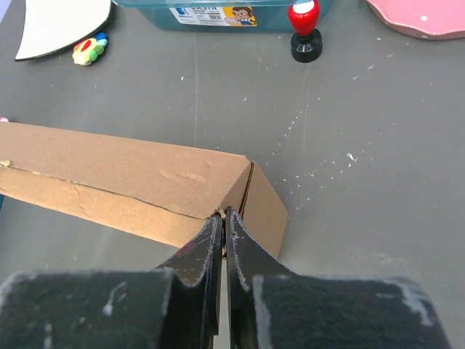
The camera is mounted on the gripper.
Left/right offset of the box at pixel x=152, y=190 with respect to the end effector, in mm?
It comes to 40 mm left.
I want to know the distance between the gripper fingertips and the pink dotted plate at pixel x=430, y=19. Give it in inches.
The gap is 14.6 in.
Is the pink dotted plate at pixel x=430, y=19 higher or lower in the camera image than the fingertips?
In the camera image, the pink dotted plate at pixel x=430, y=19 appears higher than the fingertips.
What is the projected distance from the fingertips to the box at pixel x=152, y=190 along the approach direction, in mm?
About 15 mm, forward only.
